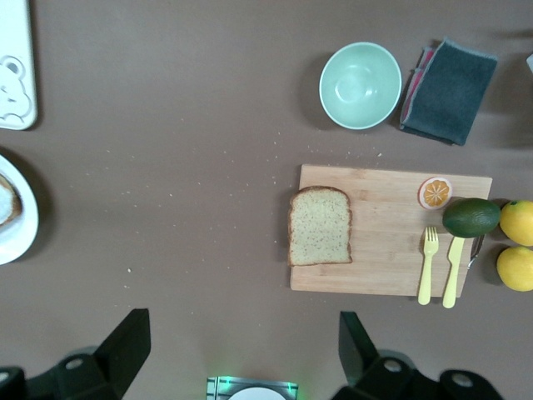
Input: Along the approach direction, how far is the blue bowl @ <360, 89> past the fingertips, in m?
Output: 0.36 m.
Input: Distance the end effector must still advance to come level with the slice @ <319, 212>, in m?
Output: 0.38 m.
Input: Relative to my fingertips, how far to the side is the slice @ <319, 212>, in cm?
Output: Right 10 cm.
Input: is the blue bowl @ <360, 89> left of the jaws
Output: No.
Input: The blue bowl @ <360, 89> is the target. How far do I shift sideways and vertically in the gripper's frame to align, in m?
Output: Right 0.16 m / up 0.19 m.
